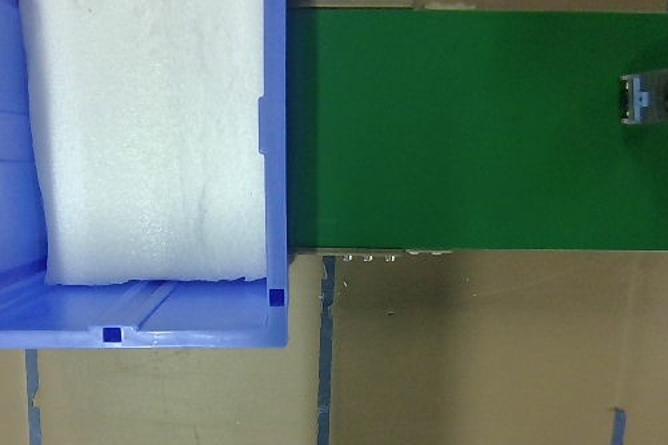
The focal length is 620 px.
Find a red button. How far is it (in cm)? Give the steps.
Pixel: (660, 99)
Opposite edges: (656, 69), (656, 123)
Apparent span = 123 − 69 = 54 px
Physical span ≈ 3.1 cm
Depth = focal length × physical span / apparent span = 620 × 3.1 / 54 = 35.6 cm
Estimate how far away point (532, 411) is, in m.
0.50
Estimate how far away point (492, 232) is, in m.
0.40
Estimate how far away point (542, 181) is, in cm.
39.8
